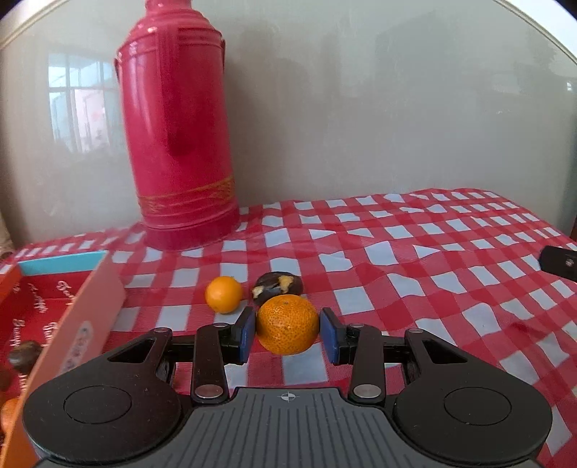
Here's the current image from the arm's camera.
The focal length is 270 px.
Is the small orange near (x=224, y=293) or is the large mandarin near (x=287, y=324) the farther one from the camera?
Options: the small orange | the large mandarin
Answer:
the small orange
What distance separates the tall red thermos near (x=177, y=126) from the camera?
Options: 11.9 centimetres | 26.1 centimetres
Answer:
26.1 centimetres
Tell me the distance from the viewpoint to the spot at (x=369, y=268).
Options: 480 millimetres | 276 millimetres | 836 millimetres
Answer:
276 millimetres
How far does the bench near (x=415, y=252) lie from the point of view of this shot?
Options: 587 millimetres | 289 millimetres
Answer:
289 millimetres
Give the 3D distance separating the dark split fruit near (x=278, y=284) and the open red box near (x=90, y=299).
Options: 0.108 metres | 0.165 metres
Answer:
0.165 metres
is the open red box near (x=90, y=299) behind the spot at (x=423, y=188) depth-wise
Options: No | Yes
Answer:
No
